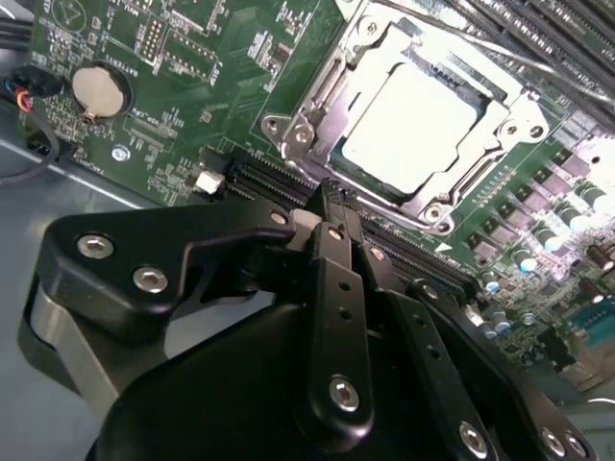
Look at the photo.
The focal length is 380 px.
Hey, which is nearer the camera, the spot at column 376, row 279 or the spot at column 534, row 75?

the spot at column 376, row 279

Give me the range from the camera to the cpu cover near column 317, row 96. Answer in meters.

0.15 m

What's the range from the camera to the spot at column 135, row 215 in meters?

0.08 m

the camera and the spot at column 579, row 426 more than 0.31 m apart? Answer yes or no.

no

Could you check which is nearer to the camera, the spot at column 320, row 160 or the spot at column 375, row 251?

the spot at column 375, row 251

